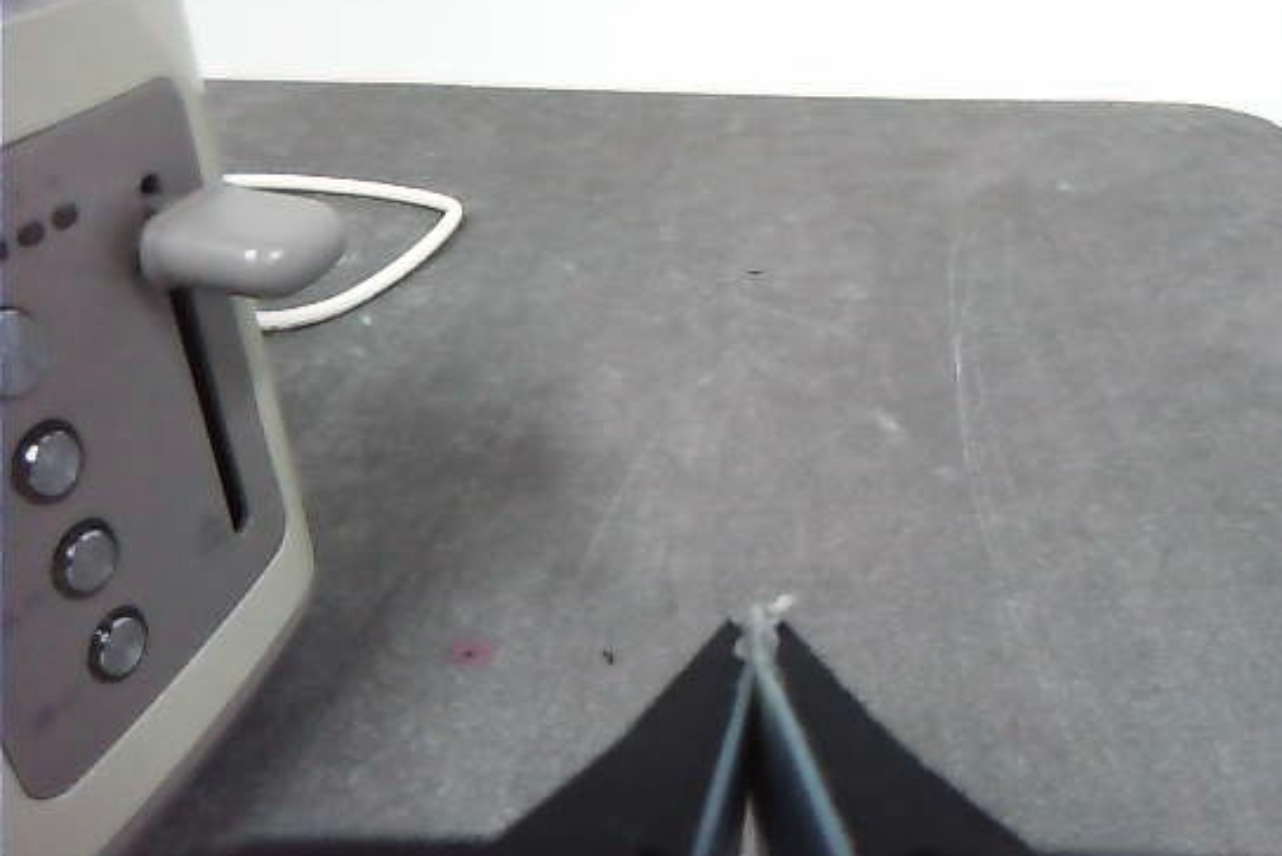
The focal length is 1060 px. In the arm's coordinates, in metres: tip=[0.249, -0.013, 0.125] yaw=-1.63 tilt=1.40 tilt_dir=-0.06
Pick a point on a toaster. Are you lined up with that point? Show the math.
Toaster: at (159, 562)
Spot straight below the gripper: below the image
Error right in the image ≈ -0.117 m
Error up in the image ≈ 0.063 m
Image right, in the arm's axes = (cos(yaw), sin(yaw)) = (cos(-1.63), sin(-1.63)) = (-0.059, -0.998)
Image up, in the arm's axes = (-sin(yaw), cos(yaw)) = (0.998, -0.059)
Move = error right × image right + error up × image up = -0.117 × (-0.059, -0.998) + 0.063 × (0.998, -0.059) = (0.070, 0.113) m
Goal = tip + move = (0.249, -0.013) + (0.070, 0.113) = (0.319, 0.100) m
Length of the move = √(0.070² + 0.113²) = 0.133 m
Lined up (within 0.02 m)? 0.133 ≥ 0.02, so no
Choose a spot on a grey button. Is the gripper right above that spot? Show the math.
Grey button: at (119, 644)
Spot straight below the gripper: below the image
Error right in the image ≈ -0.119 m
Error up in the image ≈ 0.049 m
Image right, in the arm's axes = (cos(yaw), sin(yaw)) = (cos(-1.63), sin(-1.63)) = (-0.059, -0.998)
Image up, in the arm's axes = (-sin(yaw), cos(yaw)) = (0.998, -0.059)
Move = error right × image right + error up × image up = -0.119 × (-0.059, -0.998) + 0.049 × (0.998, -0.059) = (0.056, 0.116) m
Goal = tip + move = (0.249, -0.013) + (0.056, 0.116) = (0.305, 0.103) m
Length of the move = √(0.056² + 0.116²) = 0.129 m
Lined up (within 0.02 m)? 0.129 ≥ 0.02, so no
